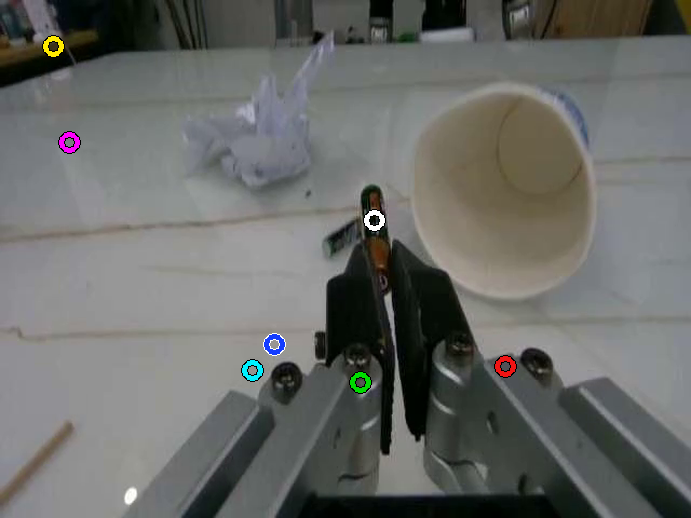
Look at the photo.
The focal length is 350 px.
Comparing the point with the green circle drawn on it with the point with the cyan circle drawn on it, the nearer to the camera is the point with the green circle drawn on it.
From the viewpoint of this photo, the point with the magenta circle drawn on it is 47.4 centimetres away.
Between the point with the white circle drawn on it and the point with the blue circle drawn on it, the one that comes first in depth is the point with the white circle drawn on it.
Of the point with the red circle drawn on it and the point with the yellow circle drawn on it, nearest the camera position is the point with the red circle drawn on it.
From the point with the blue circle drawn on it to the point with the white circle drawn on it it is 7.6 centimetres.
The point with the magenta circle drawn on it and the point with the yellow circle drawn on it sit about 140.1 centimetres from each other.
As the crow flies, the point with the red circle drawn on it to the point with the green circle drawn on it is 3.3 centimetres.
